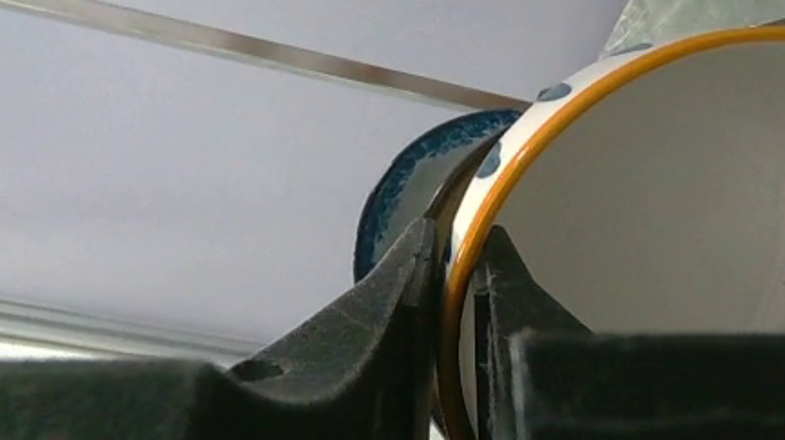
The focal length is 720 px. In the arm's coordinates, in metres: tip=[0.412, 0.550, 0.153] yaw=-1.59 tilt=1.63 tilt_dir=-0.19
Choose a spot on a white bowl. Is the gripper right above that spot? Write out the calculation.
White bowl: pixel (747, 178)
Going straight down, the gripper lands at: (568, 251)
Offset right in the image ≈ 0.021 m
Offset up in the image ≈ 0.016 m
Image right, in the arm's axes = (cos(yaw), sin(yaw)) = (cos(-1.59), sin(-1.59)) = (-0.019, -1.000)
Image up, in the arm's axes = (-sin(yaw), cos(yaw)) = (1.000, -0.019)
Move = offset right × image right + offset up × image up = 0.021 × (-0.019, -1.000) + 0.016 × (1.000, -0.019) = (0.016, -0.021) m
New position = tip + move = (0.412, 0.550) + (0.016, -0.021) = (0.428, 0.529) m
Length of the move = √(0.016² + (-0.021)²) = 0.026 m
Lined up (within 0.02 m)? 0.026 ≥ 0.02, so no
